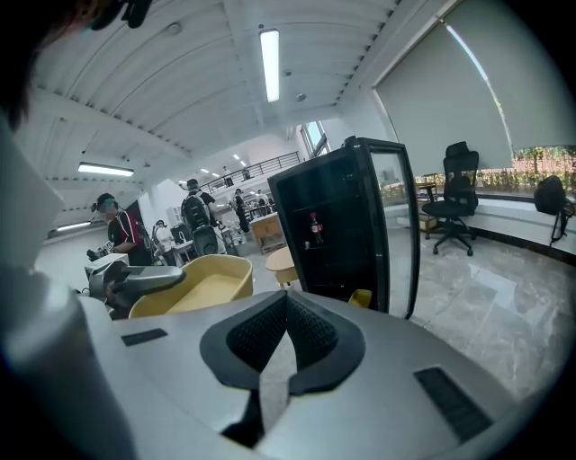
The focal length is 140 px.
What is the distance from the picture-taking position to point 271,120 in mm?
2120

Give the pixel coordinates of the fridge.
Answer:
[332, 225]

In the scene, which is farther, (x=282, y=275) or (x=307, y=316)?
(x=282, y=275)

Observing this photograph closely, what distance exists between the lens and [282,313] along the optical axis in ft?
0.301

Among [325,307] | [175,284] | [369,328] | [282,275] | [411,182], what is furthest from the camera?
[282,275]

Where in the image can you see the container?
(193, 286)

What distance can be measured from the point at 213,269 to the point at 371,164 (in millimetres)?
421

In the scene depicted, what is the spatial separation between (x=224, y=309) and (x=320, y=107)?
123.37 inches

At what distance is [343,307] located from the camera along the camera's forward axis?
0.074 meters

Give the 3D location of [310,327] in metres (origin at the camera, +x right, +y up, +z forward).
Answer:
(0.014, -0.063, 0.074)

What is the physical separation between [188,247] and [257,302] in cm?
321.3

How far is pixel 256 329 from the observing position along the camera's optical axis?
6.9cm

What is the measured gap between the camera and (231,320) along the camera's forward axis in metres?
0.061

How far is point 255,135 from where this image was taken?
2217mm

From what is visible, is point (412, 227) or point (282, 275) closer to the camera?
point (412, 227)

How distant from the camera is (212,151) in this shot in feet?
7.545

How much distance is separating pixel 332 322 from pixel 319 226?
554 mm

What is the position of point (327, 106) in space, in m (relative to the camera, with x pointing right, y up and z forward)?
(0.731, 2.338, 2.024)

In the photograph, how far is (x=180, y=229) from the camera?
257.6 centimetres
